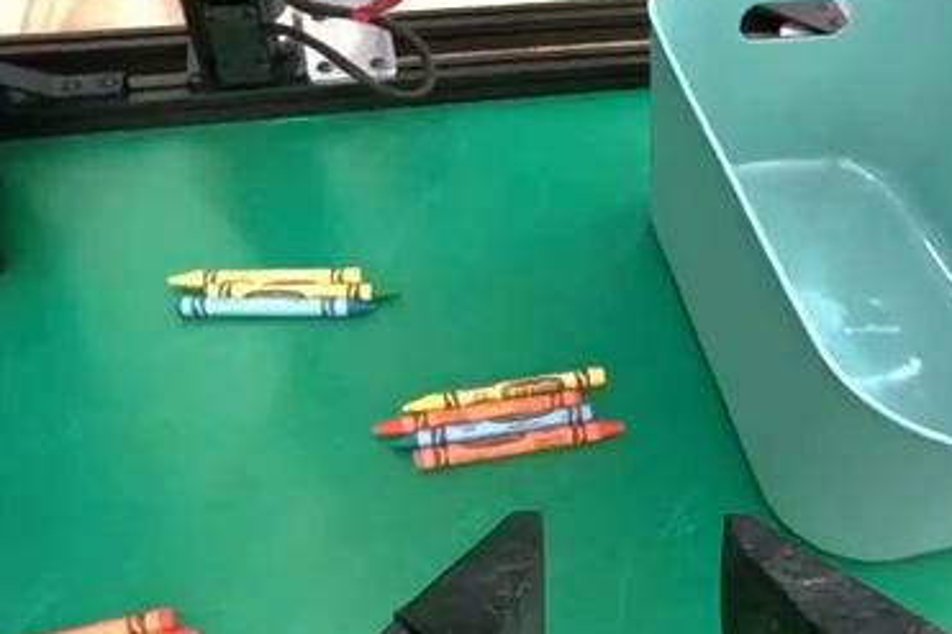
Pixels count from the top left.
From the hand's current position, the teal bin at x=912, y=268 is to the right.
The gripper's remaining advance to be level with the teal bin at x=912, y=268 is 35.0 cm.
